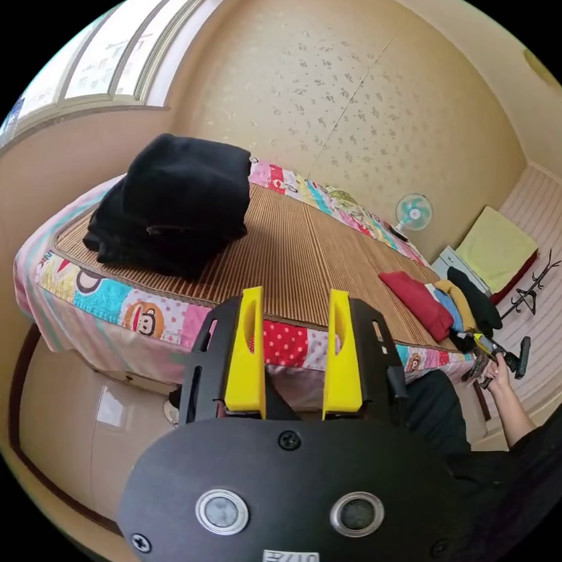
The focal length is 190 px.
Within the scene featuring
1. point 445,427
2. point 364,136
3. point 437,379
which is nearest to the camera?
point 445,427

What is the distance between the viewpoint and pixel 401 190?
6.652 feet

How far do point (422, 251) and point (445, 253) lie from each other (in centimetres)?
45.4

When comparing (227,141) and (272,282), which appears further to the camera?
(227,141)

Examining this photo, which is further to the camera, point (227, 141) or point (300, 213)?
point (227, 141)

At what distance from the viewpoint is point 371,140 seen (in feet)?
5.563

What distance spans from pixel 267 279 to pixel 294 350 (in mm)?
233

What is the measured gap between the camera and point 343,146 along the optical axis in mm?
1801

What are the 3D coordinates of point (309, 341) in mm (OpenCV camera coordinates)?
(74, 160, 480)

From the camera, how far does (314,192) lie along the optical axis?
1.761 metres

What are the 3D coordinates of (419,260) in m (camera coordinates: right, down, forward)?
(1.502, -0.249, 1.699)

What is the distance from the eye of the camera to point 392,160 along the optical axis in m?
1.809

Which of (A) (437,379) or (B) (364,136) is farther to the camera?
(B) (364,136)

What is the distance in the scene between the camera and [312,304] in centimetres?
57.4

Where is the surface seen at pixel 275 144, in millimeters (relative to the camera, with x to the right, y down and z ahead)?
(-91, -1562, 1862)

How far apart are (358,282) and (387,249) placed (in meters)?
0.874

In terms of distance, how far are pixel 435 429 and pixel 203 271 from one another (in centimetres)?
94.9

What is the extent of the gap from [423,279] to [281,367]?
147.6cm

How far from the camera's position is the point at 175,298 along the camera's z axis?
1.274 feet

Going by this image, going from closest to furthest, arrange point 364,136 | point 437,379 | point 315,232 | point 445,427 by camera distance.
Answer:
point 445,427, point 437,379, point 315,232, point 364,136

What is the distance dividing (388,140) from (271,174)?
1.494 metres

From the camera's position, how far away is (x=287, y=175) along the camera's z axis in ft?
6.048

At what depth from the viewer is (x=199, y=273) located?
46.8 cm
